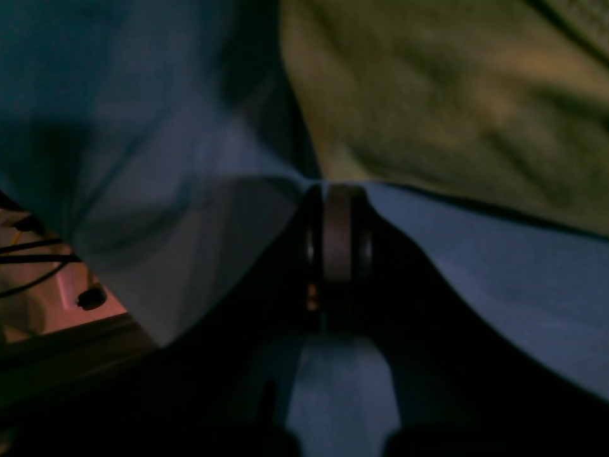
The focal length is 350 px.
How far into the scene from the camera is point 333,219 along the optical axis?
0.300ft

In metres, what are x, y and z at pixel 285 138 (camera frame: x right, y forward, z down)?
(-0.007, 0.142, -0.036)

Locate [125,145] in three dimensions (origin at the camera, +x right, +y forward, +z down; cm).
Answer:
(-8.2, 17.2, -3.9)

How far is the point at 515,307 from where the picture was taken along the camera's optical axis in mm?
110

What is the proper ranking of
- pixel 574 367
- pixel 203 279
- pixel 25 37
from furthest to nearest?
pixel 25 37
pixel 203 279
pixel 574 367

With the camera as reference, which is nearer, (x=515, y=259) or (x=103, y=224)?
(x=515, y=259)

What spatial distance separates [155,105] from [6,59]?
106 millimetres

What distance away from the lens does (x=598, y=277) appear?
0.332ft

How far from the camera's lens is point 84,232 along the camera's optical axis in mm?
179

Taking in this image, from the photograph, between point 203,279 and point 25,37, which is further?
point 25,37

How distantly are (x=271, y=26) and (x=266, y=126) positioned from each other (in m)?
0.040

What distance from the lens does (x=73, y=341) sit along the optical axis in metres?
0.253

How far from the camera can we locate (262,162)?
146mm

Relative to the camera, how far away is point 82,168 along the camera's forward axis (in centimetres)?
18.1

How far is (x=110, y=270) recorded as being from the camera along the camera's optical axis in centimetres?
17.4

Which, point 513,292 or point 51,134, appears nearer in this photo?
point 513,292

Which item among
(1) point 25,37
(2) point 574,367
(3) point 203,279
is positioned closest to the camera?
(2) point 574,367

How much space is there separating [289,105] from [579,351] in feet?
0.446

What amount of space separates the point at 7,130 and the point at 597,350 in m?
0.287

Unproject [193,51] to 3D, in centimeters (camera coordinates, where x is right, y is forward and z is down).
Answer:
(-4.8, 15.8, -7.7)

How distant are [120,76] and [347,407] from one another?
0.178 m

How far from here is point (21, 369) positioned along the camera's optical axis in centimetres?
22.2

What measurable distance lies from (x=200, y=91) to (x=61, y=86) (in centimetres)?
8.3
